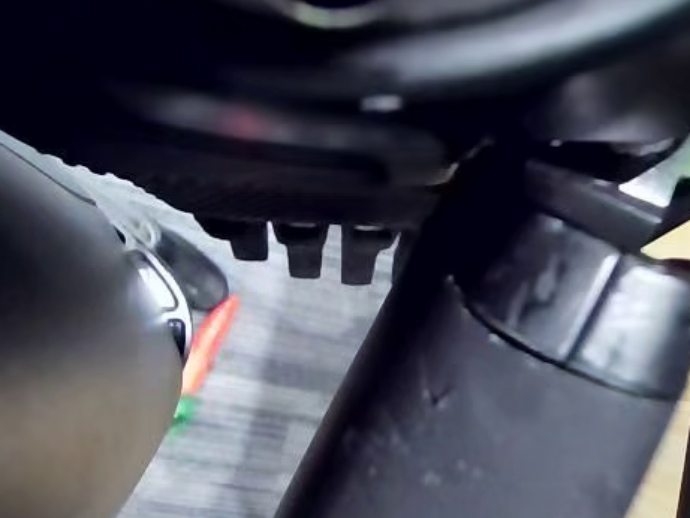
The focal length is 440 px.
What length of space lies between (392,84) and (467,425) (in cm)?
4.6

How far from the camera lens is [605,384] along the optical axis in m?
0.058

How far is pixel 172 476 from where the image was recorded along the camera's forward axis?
0.573m

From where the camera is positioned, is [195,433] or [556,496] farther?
[195,433]

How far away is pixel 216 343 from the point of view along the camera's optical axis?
607 millimetres

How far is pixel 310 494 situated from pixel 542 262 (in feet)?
0.165

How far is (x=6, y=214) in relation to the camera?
0.134 m

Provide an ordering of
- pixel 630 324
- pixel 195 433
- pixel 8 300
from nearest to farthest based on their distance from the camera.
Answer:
pixel 630 324 < pixel 8 300 < pixel 195 433

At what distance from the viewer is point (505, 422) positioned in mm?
60

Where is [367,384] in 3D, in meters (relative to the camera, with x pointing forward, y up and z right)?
(0.071, -0.021, 0.004)

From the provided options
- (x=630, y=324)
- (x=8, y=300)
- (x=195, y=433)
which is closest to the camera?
(x=630, y=324)

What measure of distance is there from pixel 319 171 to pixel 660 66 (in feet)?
0.132

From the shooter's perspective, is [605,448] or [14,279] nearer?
[605,448]

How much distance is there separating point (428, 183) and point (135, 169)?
4.2 centimetres

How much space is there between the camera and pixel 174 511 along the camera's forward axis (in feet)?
1.862

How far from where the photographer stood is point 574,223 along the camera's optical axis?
0.210ft

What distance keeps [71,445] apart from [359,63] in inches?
5.47

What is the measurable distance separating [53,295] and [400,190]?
11.9 cm

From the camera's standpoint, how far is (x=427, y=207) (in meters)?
0.080

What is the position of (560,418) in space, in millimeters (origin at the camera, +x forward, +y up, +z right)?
(59, -22, 30)

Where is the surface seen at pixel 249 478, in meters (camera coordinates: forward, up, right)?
(0.592, -0.307, -0.135)

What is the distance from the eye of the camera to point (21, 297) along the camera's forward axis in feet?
0.409
